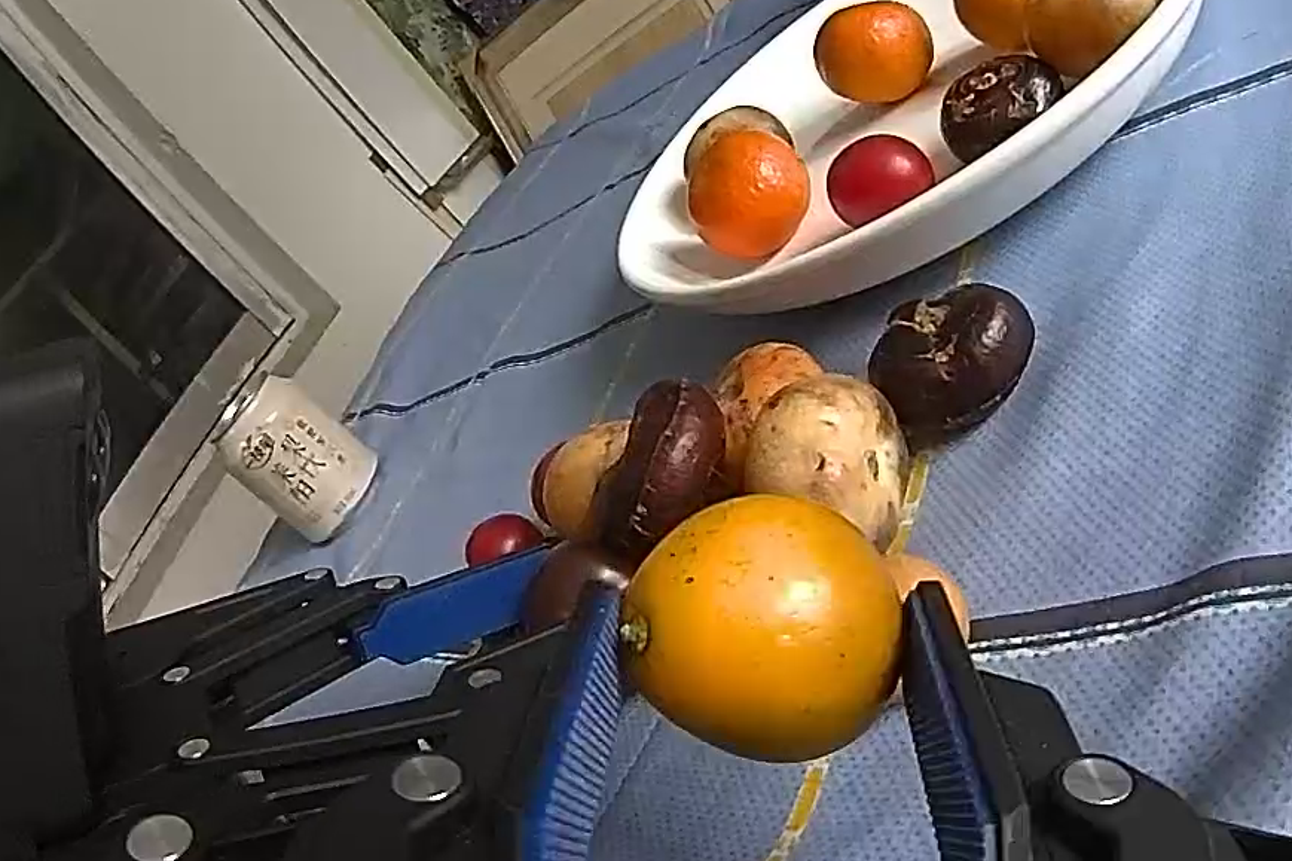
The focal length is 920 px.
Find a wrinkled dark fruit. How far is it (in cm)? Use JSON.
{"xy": [946, 365], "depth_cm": 20.6}
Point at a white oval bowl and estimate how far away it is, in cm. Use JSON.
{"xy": [830, 258], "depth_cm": 24.0}
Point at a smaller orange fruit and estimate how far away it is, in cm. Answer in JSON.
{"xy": [871, 49], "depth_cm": 33.5}
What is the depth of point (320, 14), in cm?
151.6
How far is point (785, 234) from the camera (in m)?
0.319
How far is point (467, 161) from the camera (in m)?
1.735
